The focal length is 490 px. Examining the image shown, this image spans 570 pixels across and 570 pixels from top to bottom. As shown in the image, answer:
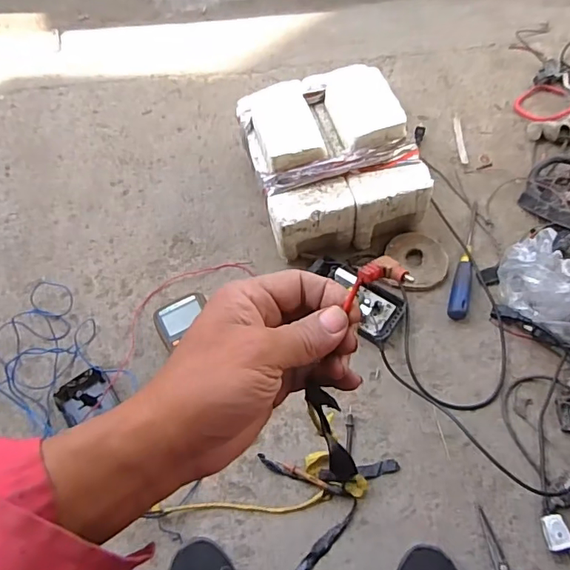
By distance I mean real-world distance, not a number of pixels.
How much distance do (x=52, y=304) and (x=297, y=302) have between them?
0.667 meters

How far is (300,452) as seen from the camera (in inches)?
27.71

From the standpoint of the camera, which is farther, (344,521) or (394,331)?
(394,331)

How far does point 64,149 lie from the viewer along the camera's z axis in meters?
0.992

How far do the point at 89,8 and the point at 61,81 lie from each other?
0.327 meters

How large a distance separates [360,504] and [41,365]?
1.747 feet

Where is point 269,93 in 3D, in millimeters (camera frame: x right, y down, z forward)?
(-27, -326, 842)

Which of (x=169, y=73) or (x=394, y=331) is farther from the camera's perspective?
(x=169, y=73)

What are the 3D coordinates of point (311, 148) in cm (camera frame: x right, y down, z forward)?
(4.0, -20.8, 75.1)

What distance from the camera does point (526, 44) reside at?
3.369 ft

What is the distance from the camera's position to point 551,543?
0.632 metres

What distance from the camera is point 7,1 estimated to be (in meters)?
1.313

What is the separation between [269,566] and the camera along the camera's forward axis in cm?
63.9

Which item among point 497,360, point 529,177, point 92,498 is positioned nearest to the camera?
point 92,498

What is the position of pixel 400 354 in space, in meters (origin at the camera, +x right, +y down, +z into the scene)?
(0.180, 0.108, 0.771)

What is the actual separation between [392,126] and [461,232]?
236mm

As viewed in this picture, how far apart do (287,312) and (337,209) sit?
0.492 meters

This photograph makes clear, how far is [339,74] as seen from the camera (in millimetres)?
845

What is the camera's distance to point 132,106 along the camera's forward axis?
3.413 ft

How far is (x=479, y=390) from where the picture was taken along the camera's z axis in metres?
0.742

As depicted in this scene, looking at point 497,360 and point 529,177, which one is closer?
point 497,360

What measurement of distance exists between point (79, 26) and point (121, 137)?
471mm

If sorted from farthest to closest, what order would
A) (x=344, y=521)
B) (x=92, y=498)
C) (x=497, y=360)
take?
(x=497, y=360) → (x=344, y=521) → (x=92, y=498)
